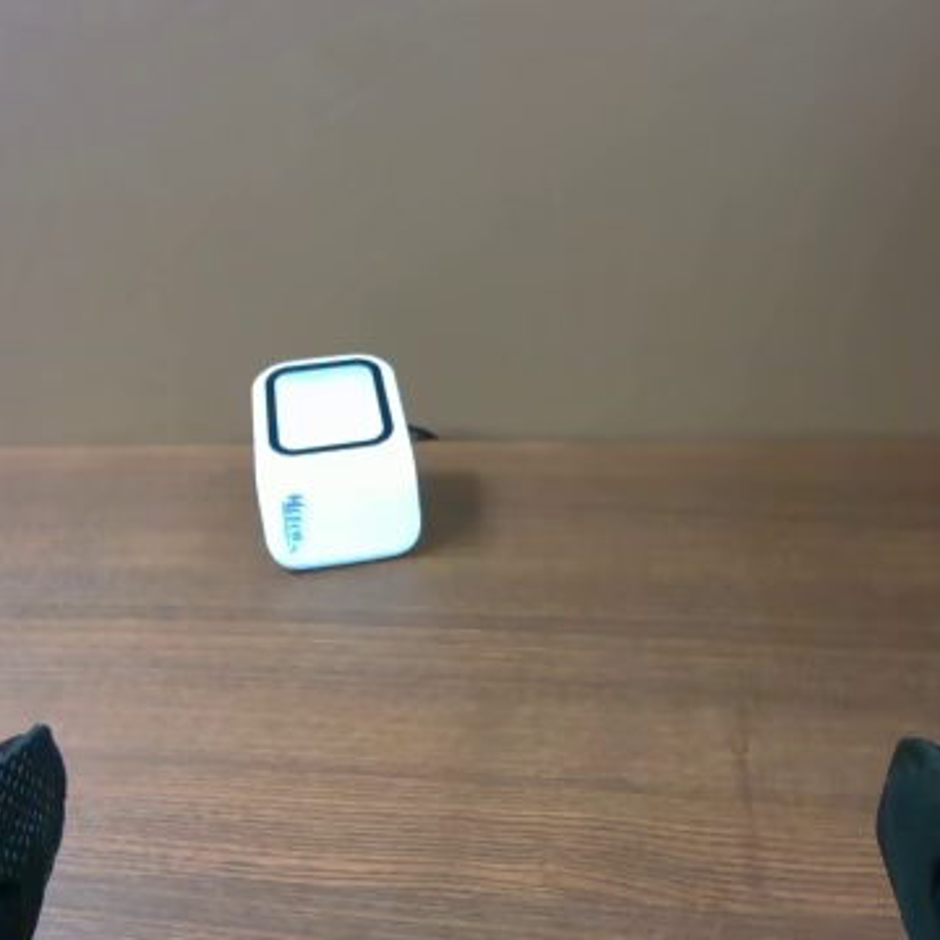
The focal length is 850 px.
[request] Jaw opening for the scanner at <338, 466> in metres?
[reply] 0.090m.
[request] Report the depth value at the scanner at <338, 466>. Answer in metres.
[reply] 0.472m.
